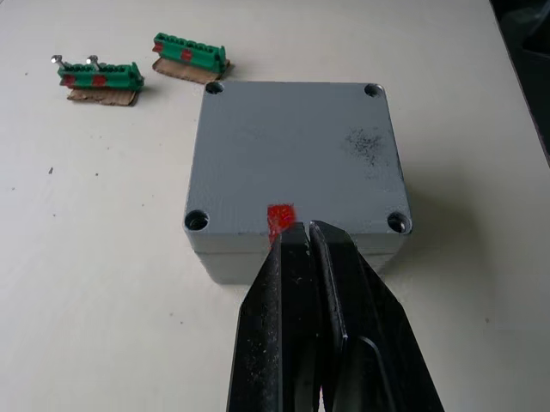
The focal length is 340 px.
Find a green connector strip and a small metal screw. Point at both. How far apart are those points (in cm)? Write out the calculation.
Green connector strip: at (209, 57), depth ≈ 21.9 cm
Small metal screw: at (92, 60), depth ≈ 20.2 cm
Difference in the image plane ≈ 6.8 cm
Depth difference = 21.9 - 20.2 = 1.7 cm
Total distance = sqrt(difference in the image plane^2 + depth difference^2) = sqrt(6.8^2 + 1.7^2) = 7.0 cm
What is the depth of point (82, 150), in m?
0.199
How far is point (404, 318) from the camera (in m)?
0.065
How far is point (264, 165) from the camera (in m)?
0.123
